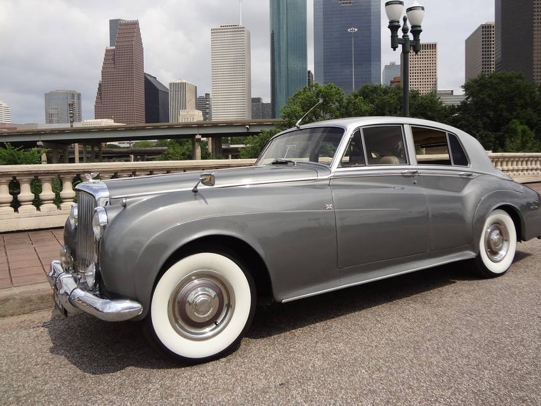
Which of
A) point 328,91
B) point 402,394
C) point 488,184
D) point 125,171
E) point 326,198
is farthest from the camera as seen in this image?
point 328,91

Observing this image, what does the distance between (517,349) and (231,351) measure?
1841 millimetres

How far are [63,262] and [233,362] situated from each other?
4.94 ft

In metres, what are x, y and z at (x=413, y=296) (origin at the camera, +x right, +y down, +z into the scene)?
(1.29, 0.85, 3.95)

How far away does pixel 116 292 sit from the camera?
255 centimetres

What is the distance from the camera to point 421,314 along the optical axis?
11.3ft

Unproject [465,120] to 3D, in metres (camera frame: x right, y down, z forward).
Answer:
(23.58, -9.99, 52.38)

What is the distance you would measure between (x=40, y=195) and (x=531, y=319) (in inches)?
280

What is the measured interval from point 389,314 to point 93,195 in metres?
2.38

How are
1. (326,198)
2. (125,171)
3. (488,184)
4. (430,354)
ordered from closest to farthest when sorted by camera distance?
(430,354) → (326,198) → (488,184) → (125,171)

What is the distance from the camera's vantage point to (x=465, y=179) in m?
4.24

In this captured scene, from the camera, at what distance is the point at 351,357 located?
2742 millimetres

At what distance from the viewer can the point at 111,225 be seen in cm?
261

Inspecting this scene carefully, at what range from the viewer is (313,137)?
152 inches

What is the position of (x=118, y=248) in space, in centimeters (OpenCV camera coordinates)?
(-87, 26, 253)

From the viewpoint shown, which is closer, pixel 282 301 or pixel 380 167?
pixel 282 301

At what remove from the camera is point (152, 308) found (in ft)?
8.59

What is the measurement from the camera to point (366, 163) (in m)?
3.63

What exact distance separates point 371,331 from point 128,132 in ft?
252

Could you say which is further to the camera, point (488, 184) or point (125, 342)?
point (488, 184)

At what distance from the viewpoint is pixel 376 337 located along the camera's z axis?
3.05 m

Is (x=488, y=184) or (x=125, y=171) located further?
(x=125, y=171)

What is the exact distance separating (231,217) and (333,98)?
5055 cm
